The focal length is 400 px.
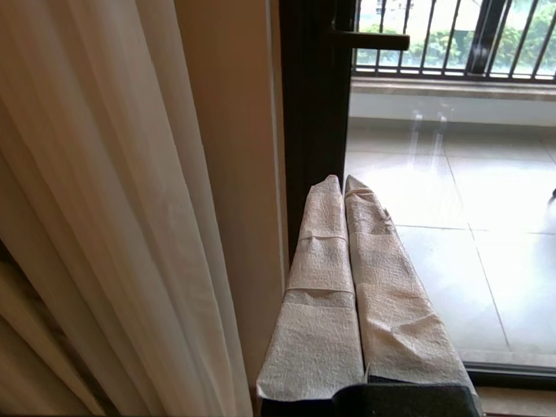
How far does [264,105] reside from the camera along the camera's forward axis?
1.801 ft

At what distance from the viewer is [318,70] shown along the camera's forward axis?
1.942 feet

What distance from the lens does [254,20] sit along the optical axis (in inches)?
18.97

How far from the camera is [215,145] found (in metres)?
0.596

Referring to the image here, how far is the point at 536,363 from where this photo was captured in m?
1.170

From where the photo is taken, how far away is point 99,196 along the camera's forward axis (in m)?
0.454

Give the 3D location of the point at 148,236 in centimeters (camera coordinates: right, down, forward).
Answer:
(-16.8, 3.8, 53.3)

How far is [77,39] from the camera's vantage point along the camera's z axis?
0.369 meters

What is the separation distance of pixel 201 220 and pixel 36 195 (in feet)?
0.683

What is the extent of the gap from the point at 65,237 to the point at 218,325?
275 mm

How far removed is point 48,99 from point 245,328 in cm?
63.9

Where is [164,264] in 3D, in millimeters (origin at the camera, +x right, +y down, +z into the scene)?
(-160, 82, 581)

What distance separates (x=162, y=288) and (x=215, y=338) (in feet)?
0.520

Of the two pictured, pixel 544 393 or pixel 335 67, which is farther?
pixel 544 393

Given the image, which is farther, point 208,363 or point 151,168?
point 208,363

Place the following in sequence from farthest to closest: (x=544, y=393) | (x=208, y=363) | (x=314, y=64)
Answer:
(x=544, y=393), (x=208, y=363), (x=314, y=64)

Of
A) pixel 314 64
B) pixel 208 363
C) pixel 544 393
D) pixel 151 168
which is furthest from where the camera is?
pixel 544 393

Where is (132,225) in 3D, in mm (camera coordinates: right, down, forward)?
(-178, 22, 504)

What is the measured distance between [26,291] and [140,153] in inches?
12.80

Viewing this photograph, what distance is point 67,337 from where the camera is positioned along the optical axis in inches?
26.65

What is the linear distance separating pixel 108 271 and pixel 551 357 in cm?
133.1

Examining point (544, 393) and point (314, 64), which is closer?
point (314, 64)

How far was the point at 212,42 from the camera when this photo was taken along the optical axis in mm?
503
